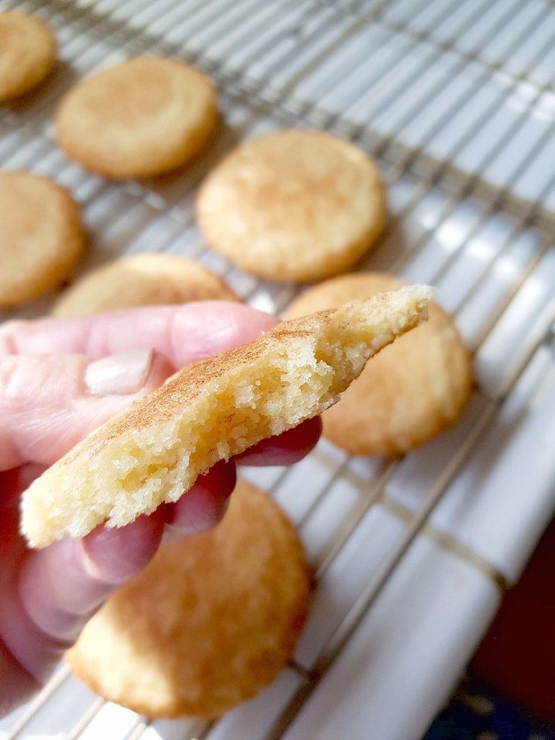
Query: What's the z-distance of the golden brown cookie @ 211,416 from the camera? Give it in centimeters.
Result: About 16.8 cm
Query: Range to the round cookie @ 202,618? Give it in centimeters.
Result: About 23.7 cm
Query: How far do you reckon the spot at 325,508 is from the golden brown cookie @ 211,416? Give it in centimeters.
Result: About 10.1 cm
